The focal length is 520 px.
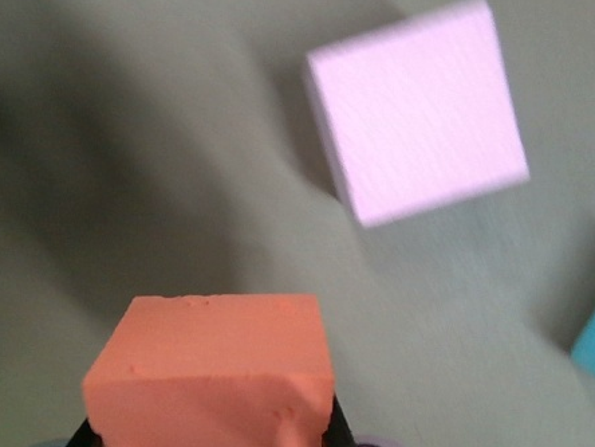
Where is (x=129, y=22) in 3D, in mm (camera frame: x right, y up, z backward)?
(-74, 89, -221)

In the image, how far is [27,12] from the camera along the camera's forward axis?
0.218 m

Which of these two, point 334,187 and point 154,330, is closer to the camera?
point 154,330

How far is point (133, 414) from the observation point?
0.407 feet

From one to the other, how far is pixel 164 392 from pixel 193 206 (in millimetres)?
124

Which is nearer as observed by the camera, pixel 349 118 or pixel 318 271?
pixel 349 118

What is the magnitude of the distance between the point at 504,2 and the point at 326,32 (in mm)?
77

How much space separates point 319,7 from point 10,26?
0.138 metres

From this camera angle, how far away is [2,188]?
0.759ft

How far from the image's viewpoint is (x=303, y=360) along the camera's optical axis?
0.137m

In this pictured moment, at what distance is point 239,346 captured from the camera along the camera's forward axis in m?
0.142

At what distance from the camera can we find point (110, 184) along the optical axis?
23.3cm

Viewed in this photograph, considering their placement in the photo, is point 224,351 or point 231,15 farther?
point 231,15

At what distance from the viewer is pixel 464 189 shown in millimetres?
178

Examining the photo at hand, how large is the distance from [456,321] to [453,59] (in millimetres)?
131

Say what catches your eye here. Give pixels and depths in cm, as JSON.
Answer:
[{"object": "orange block", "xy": [212, 408], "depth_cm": 12.7}]

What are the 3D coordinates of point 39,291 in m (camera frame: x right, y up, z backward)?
(-0.125, -0.033, -0.241)

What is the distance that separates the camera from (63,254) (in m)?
0.238
